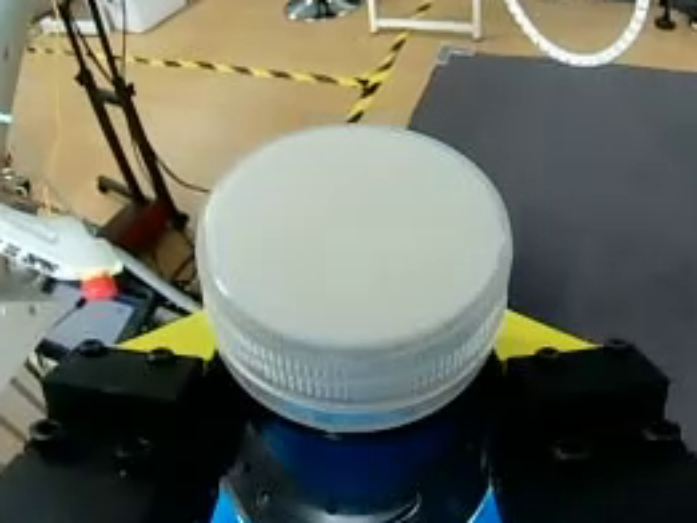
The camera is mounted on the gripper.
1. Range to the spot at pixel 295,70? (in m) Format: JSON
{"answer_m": 1.985}
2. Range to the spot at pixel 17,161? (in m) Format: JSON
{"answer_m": 1.807}
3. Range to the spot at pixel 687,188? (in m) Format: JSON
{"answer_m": 0.385}
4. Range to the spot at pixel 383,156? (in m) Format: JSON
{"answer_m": 0.085}
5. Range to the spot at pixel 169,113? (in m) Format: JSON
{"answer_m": 1.910}
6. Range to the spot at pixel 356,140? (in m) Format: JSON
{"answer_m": 0.087}
